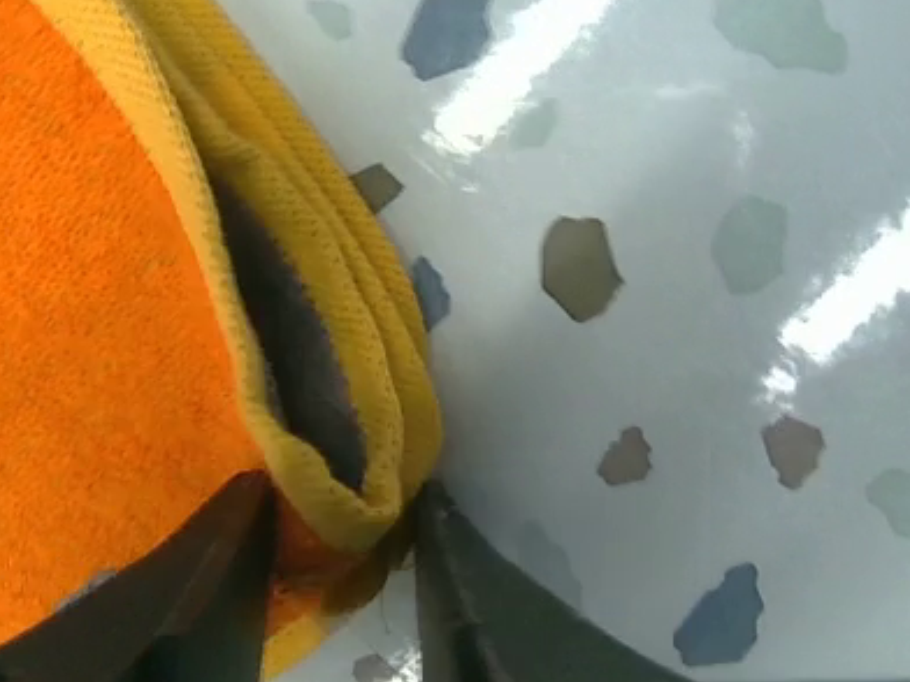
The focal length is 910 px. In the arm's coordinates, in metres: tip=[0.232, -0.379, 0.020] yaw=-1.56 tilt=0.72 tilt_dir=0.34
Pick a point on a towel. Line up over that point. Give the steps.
Towel: pixel (33, 270)
Going straight down, the gripper lands at: (354, 482)
Gap right in the picture ≈ -0.047 m
Gap up in the picture ≈ 0.038 m
Picture right, in the arm's axes = (cos(yaw), sin(yaw)) = (cos(-1.56), sin(-1.56)) = (0.011, -1.000)
Picture up, in the arm's axes = (-sin(yaw), cos(yaw)) = (1.000, 0.011)
Move = gap right × picture right + gap up × picture up = -0.047 × (0.011, -1.000) + 0.038 × (1.000, 0.011) = (0.037, 0.047) m
Goal = tip + move = (0.232, -0.379) + (0.037, 0.047) = (0.269, -0.332) m
Distance to move = √(0.037² + 0.047²) = 0.060 m
Already lined up (within 0.02 m)? 0.060 ≥ 0.02, so no
